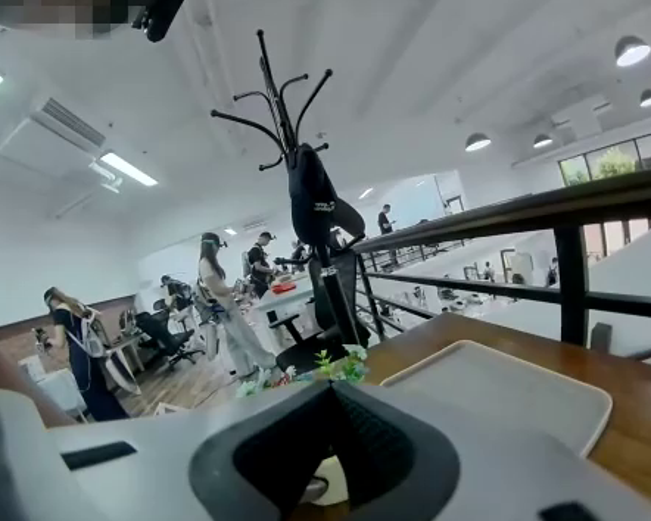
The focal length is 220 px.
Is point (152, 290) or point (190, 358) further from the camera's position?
point (152, 290)

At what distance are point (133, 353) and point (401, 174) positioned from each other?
6.284m

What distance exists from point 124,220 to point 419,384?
5.653m

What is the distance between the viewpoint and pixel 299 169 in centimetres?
54.3

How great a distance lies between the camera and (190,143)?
3141mm

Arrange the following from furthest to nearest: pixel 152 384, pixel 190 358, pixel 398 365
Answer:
pixel 190 358
pixel 152 384
pixel 398 365

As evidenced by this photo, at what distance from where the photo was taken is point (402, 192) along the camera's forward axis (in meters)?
4.820

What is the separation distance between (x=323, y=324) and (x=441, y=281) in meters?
0.986

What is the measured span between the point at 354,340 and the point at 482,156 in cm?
582.3

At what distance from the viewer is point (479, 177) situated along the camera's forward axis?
4.486 metres

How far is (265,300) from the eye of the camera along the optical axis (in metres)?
2.110

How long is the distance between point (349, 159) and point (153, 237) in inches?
169.46

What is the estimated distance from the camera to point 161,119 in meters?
2.385

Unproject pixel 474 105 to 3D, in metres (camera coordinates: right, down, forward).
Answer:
(3.020, -3.234, 3.550)

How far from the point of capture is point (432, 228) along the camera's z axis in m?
0.740

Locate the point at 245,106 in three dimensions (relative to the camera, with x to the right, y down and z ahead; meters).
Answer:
(-1.165, -2.247, 2.818)

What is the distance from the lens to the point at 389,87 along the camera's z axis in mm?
3264

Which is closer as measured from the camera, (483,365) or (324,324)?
(483,365)

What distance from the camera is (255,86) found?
8.429 ft

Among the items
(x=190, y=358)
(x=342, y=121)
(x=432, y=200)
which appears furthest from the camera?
(x=432, y=200)

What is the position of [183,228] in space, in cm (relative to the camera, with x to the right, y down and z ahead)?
(-289.1, -67.2, 411.1)

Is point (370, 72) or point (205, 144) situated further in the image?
point (205, 144)

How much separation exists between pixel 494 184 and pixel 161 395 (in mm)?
7499
